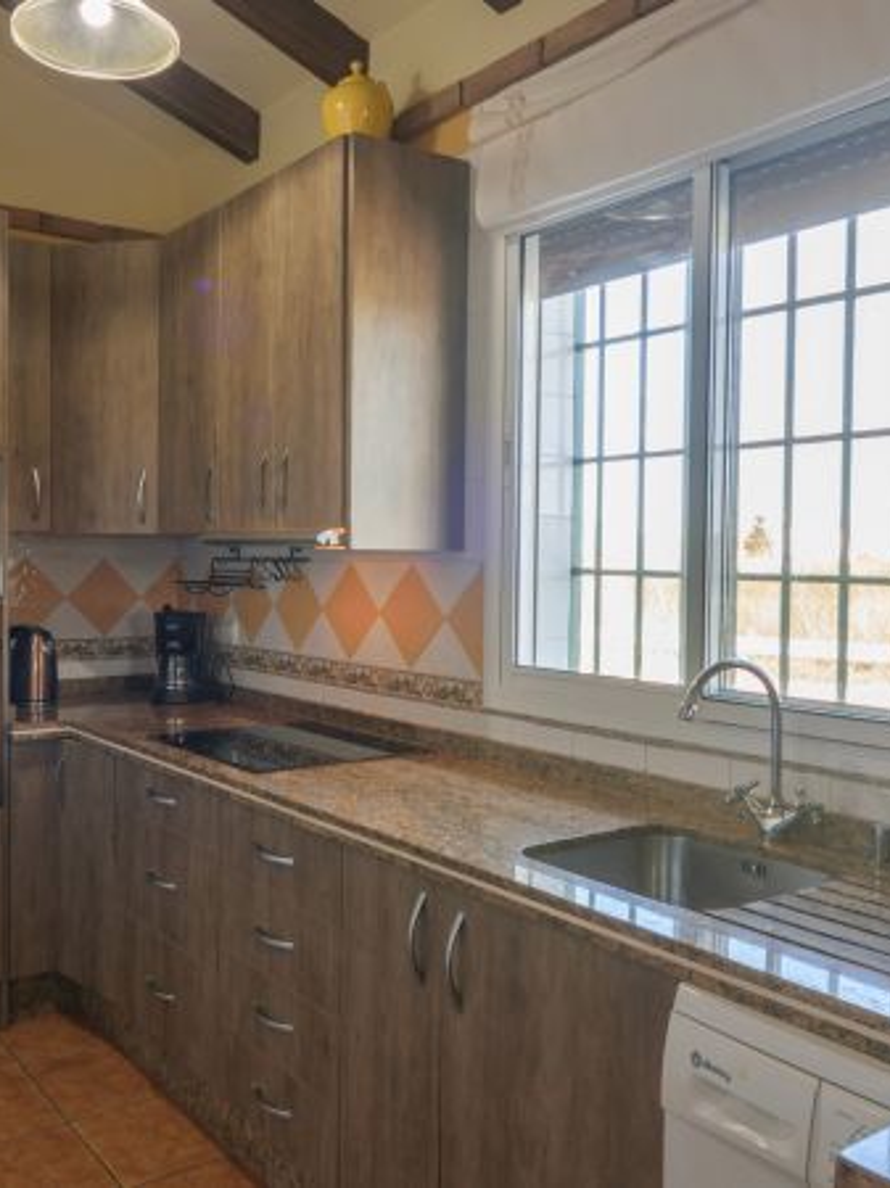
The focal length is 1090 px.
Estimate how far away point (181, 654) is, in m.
3.705
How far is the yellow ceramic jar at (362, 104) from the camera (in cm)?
270.5
